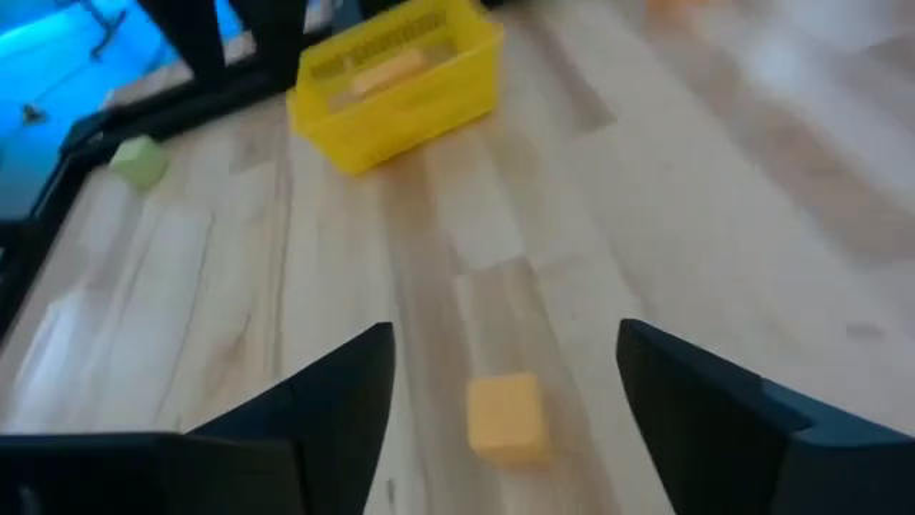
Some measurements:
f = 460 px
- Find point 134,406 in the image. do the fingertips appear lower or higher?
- Higher.
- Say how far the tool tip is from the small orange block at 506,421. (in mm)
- Roughly 86 mm.
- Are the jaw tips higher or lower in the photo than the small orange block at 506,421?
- Higher.
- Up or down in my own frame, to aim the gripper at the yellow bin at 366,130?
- Up.
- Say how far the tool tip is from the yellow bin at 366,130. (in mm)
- Roughly 250 mm.
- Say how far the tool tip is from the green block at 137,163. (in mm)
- Roughly 450 mm.
